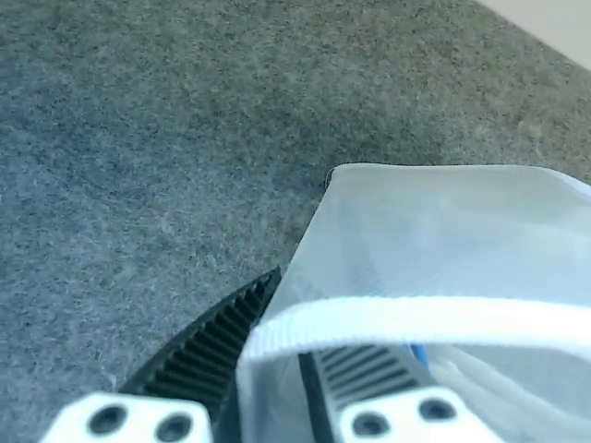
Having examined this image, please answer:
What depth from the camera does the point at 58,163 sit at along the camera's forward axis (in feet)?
0.763

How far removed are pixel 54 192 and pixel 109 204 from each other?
28mm

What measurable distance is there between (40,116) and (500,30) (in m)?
0.360

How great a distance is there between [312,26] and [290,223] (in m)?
0.153

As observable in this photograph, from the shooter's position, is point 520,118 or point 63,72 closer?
point 63,72

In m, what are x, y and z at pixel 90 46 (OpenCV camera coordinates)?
(-0.126, -0.105, 0.257)

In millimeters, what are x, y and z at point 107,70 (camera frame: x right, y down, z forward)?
(-115, -90, 255)

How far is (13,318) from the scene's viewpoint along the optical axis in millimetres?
207

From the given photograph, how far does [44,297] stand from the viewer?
0.699 feet

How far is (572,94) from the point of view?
1.194ft

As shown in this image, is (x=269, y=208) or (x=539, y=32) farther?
(x=539, y=32)

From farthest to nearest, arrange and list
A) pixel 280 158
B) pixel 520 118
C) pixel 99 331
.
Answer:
pixel 520 118 > pixel 280 158 > pixel 99 331

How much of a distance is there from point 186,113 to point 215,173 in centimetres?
4.3

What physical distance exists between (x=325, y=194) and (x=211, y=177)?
2.85 inches

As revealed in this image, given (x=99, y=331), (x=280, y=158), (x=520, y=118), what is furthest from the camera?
(x=520, y=118)

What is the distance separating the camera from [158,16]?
0.904 ft

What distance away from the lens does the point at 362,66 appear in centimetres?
30.9

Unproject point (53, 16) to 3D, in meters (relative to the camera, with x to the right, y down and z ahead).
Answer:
(-0.149, -0.124, 0.256)

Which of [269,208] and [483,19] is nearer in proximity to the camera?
[269,208]

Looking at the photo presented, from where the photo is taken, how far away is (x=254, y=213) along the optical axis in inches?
9.99

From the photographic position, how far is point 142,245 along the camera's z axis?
232mm

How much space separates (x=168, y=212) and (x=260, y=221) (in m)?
0.054

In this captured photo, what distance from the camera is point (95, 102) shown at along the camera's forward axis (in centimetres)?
24.7
